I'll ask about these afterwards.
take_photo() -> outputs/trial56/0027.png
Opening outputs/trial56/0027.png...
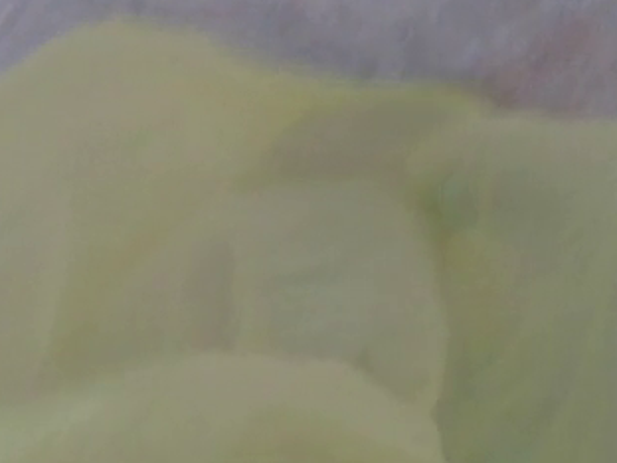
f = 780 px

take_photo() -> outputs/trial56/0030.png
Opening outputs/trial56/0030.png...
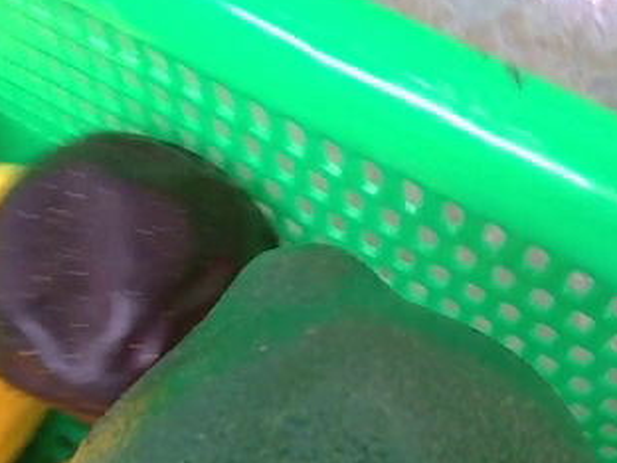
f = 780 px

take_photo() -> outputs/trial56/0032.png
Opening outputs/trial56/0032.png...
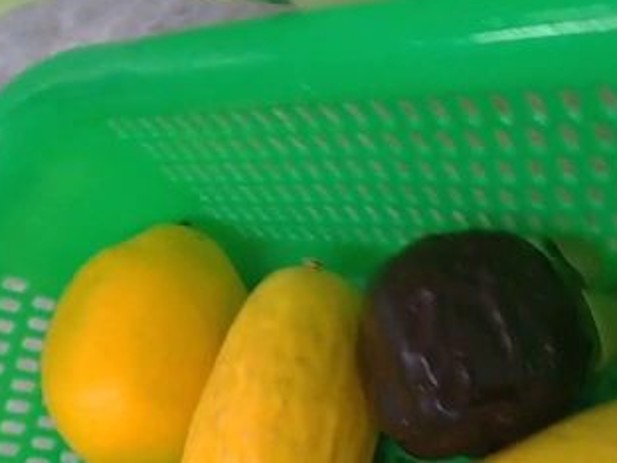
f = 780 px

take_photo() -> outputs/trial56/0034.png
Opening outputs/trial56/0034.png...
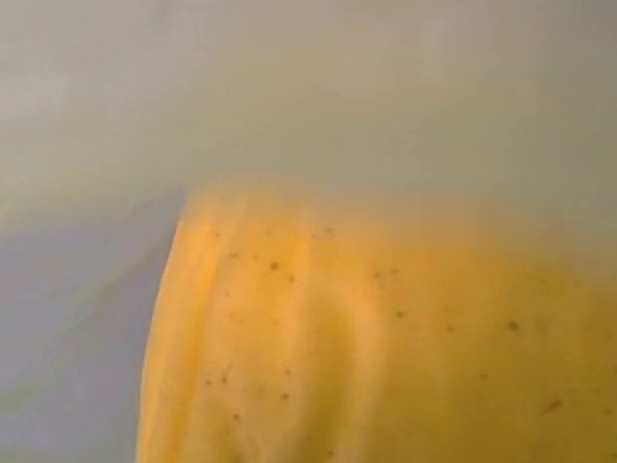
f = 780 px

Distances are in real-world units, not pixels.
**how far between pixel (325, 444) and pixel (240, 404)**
1.0 cm.

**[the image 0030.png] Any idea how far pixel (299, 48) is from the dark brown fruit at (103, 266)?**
5.0 cm.

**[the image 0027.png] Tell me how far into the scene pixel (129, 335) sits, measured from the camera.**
27.5 cm.

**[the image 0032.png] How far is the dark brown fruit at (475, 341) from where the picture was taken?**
17.7 cm.

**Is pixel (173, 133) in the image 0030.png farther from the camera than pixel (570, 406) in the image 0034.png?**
Yes.

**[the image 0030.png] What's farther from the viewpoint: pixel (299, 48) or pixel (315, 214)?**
Pixel (315, 214).

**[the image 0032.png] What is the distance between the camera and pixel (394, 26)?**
16.0 cm.

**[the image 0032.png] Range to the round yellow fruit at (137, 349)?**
23.5 cm.

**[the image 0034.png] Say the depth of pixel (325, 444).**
7.5 cm.

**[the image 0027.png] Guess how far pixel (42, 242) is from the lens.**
30.6 cm.

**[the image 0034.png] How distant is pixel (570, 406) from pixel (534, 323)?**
0.9 cm.

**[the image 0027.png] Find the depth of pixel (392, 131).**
28.9 cm.

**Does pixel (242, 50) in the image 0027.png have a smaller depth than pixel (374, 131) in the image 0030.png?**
No.

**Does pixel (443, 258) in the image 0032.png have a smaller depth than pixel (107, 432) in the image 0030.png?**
No.

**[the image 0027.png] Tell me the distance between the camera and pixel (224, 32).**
33.9 cm.

